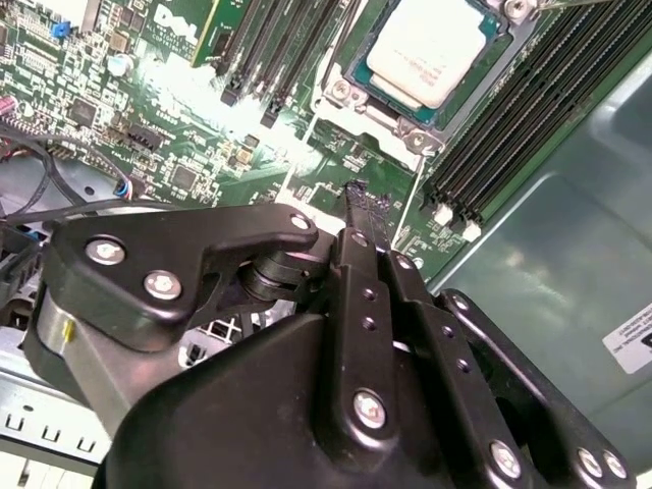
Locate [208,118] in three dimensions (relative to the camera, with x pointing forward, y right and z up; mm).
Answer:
(207, -60, 64)

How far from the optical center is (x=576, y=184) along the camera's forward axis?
0.634 ft

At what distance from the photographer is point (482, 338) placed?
0.353 feet

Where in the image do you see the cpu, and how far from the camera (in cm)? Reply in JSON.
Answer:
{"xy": [436, 50], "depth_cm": 18.1}

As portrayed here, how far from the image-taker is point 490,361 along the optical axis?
105 millimetres

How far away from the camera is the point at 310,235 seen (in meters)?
0.116

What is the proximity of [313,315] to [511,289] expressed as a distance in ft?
0.476

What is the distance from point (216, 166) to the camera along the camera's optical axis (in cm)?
22.1

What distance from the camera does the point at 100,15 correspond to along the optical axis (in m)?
0.182

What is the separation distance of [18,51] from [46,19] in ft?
0.074

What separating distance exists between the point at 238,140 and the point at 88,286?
0.161 m

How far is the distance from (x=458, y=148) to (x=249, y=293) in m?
0.150

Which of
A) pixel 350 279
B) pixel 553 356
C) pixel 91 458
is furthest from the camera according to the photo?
pixel 91 458

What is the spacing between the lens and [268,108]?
0.190 meters

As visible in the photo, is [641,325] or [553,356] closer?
[641,325]

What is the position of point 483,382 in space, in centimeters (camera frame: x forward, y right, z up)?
(8.2, 3.3, -2.9)

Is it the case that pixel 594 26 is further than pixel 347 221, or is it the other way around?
pixel 594 26

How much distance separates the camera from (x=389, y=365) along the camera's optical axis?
75mm
